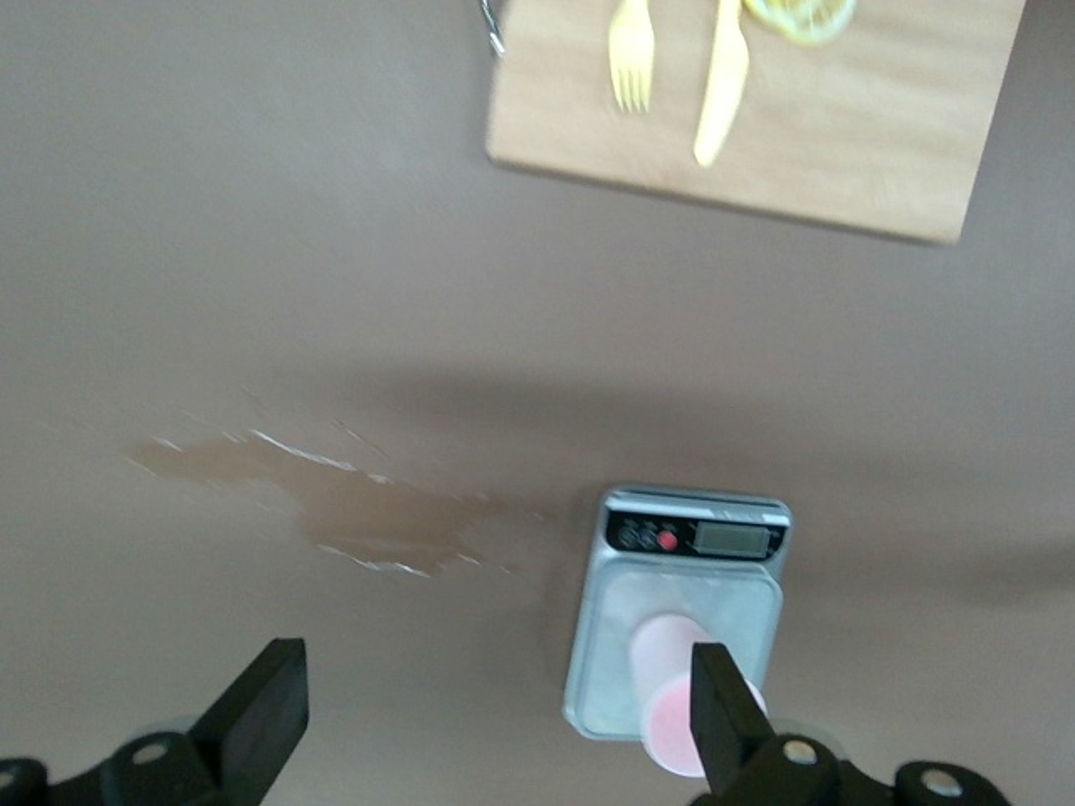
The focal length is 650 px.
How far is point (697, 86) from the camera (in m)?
0.403
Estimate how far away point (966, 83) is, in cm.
42.0
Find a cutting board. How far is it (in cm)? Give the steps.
Pixel: (756, 118)
Edge pixels: (487, 121), (990, 121)
Apparent size = 990 − 487 = 503 px
True size ≈ 33.3 cm
Distance from the camera = focal length × true size / apparent size = 650 × 33.3 / 503 = 43.0 cm
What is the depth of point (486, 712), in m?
0.512
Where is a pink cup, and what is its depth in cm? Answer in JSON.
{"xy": [667, 702], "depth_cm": 39.6}
